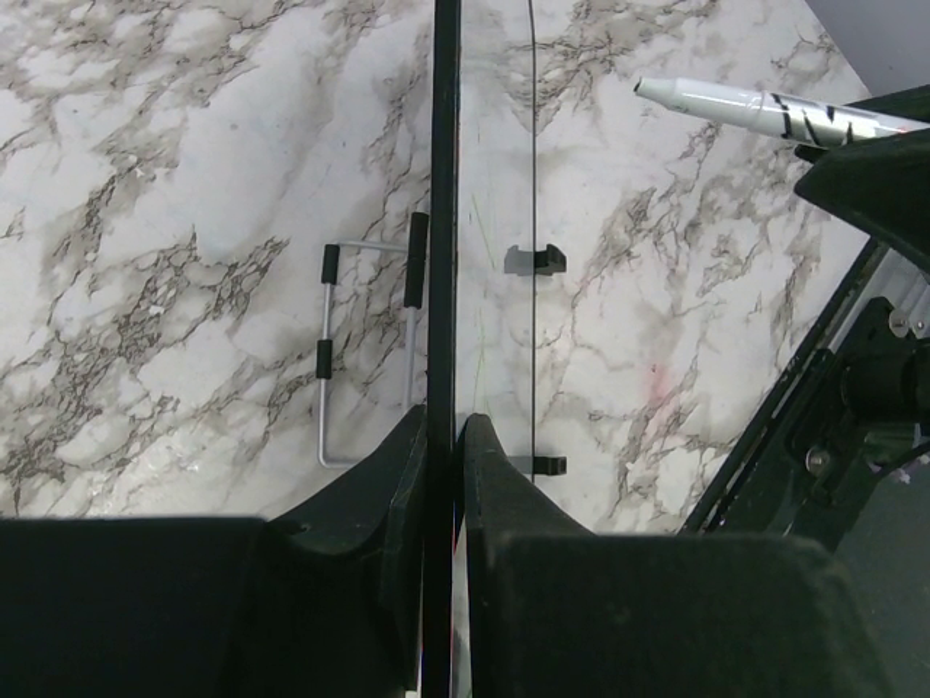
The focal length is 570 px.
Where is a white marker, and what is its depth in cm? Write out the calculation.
Pixel: (799, 119)
Opposite edges: (635, 90), (885, 136)
Span in the image = sqrt((885 - 635)^2 + (136 - 90)^2) = 254 px
Real span ≈ 5.9 cm
Depth = focal length * real span / span in the image = 570 * 5.9 / 254 = 13.2 cm
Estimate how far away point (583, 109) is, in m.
0.468
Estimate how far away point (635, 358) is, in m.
0.467
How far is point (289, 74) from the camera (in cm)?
38.7
